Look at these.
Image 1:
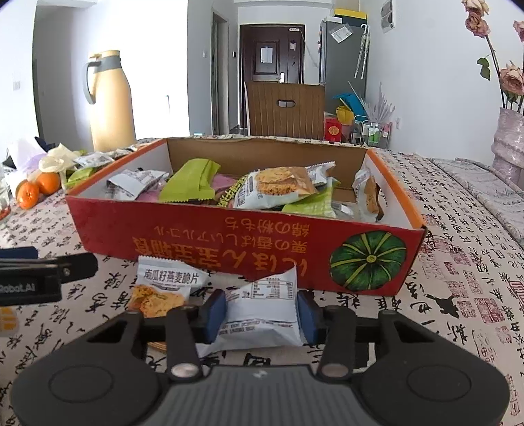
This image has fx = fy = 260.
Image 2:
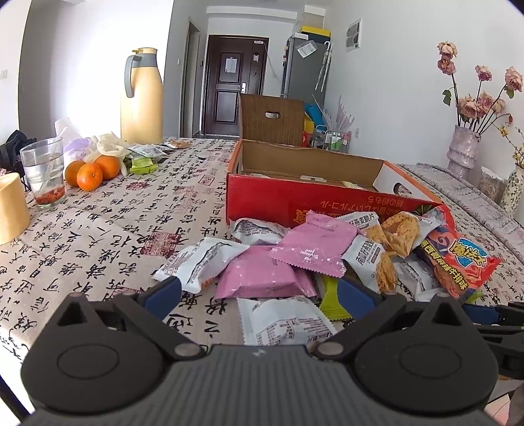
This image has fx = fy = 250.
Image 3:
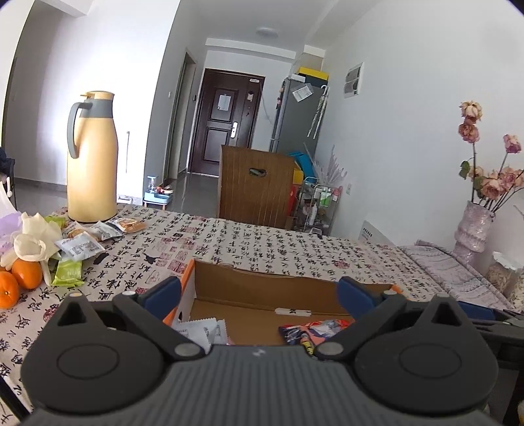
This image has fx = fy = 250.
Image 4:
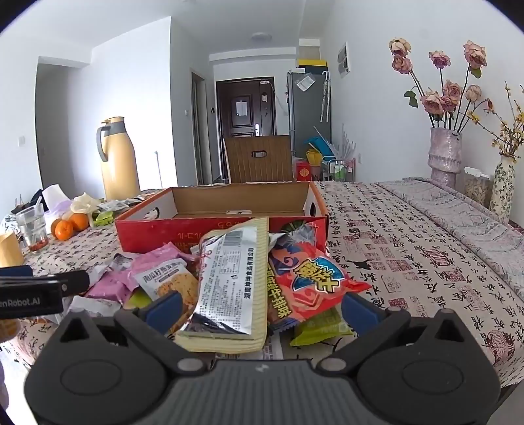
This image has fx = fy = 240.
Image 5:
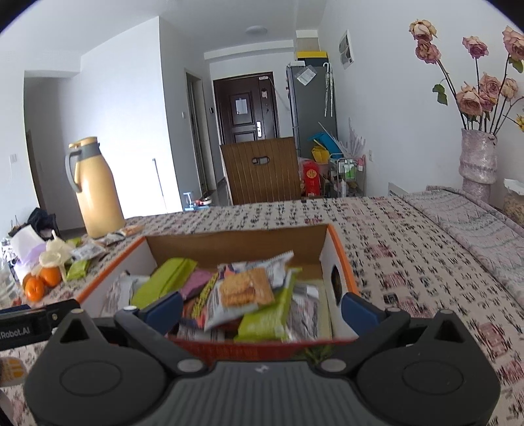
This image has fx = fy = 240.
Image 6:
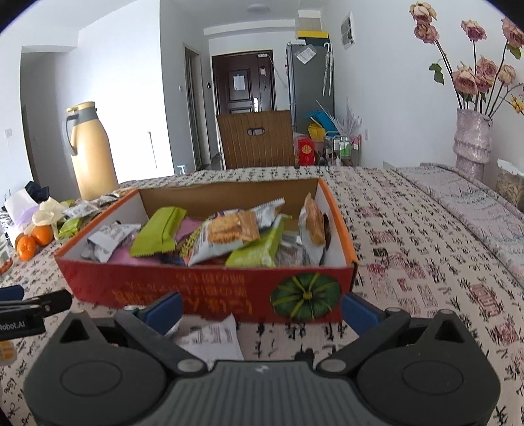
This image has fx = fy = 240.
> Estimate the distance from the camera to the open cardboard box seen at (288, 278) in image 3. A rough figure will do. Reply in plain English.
Somewhere near 0.34 m.
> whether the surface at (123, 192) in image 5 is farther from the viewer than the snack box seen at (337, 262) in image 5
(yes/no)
Yes.
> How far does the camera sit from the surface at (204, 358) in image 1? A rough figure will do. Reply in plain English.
The surface at (204, 358) in image 1 sits about 0.14 m away.
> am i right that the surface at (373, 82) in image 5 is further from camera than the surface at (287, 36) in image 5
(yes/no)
No.
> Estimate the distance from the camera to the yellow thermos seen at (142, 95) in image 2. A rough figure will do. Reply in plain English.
The camera is 0.58 m from the yellow thermos seen at (142, 95) in image 2.
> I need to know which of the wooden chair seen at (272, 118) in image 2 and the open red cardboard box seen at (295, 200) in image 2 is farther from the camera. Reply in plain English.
The wooden chair, it's more distant.
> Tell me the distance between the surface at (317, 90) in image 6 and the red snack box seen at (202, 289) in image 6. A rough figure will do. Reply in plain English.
It comes to 3.10 m.
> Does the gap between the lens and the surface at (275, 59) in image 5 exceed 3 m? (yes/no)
Yes.
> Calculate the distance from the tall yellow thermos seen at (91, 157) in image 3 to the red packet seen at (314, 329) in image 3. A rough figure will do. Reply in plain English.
~0.55 m
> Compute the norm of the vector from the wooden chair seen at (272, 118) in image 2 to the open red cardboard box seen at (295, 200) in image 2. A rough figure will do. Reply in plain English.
Straight line: 1.12 m.
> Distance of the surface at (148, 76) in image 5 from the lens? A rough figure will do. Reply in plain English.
I'd estimate 2.17 m.
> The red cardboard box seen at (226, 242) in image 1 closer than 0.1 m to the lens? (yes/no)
No.
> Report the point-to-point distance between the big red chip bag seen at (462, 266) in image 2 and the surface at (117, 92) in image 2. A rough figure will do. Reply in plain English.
My estimate is 3.23 m.
